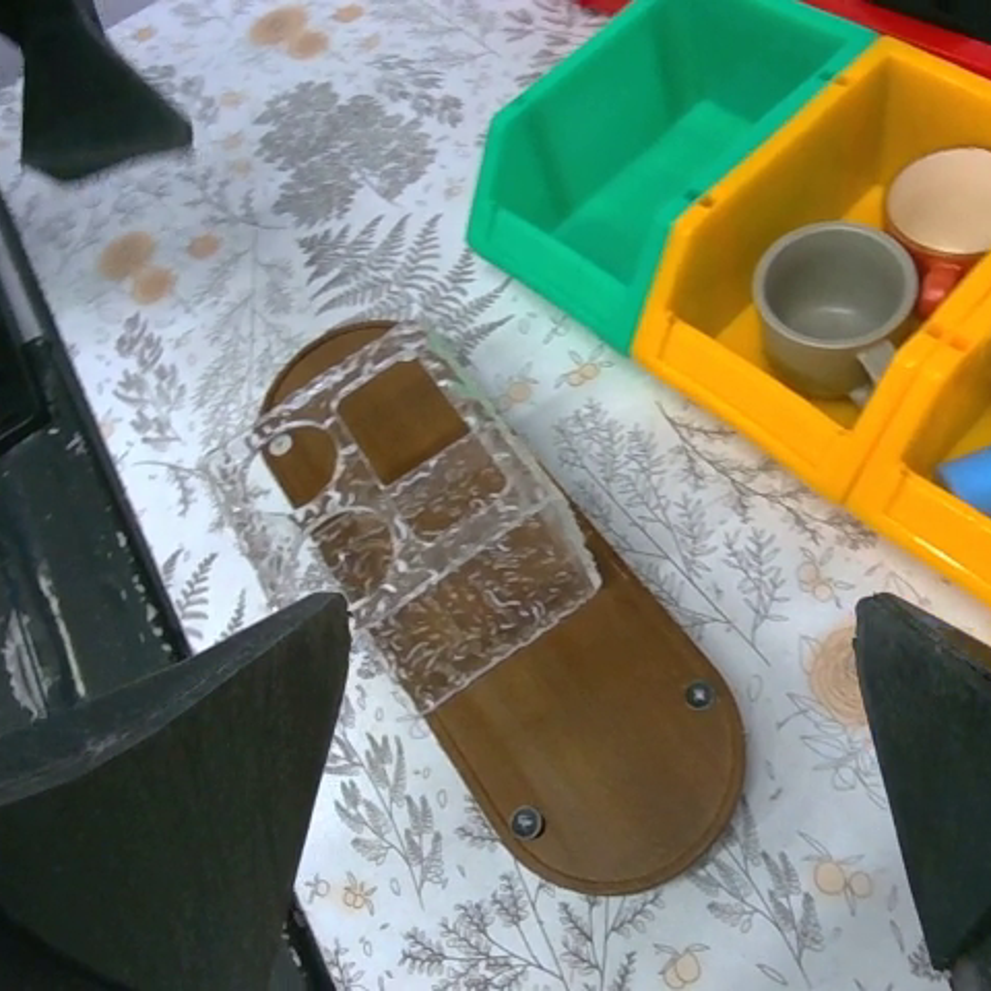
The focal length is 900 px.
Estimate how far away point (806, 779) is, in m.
0.336
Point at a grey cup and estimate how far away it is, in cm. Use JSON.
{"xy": [837, 277], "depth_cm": 39.4}
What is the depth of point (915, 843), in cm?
12.2
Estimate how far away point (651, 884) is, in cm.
30.5
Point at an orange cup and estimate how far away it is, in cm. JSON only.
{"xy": [965, 195], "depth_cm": 37.8}
